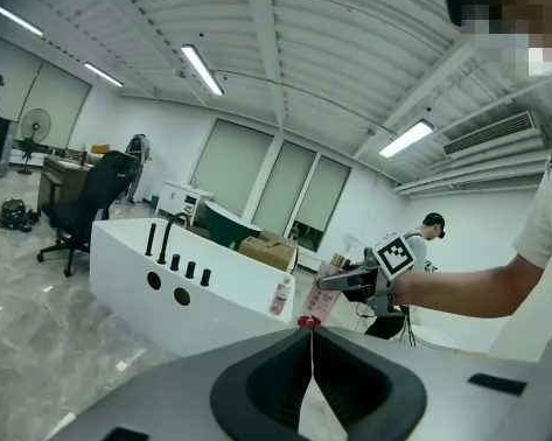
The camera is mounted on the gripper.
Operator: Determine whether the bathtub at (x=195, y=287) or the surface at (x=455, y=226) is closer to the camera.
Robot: the bathtub at (x=195, y=287)
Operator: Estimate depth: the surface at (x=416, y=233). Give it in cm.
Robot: about 115.3 centimetres
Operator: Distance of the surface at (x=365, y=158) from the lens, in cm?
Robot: about 338.8 centimetres
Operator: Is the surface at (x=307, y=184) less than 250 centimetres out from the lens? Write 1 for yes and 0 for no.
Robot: 0
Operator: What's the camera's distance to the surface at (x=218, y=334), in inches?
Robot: about 33.4 inches
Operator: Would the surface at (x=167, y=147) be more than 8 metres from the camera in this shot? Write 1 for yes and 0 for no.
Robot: 0
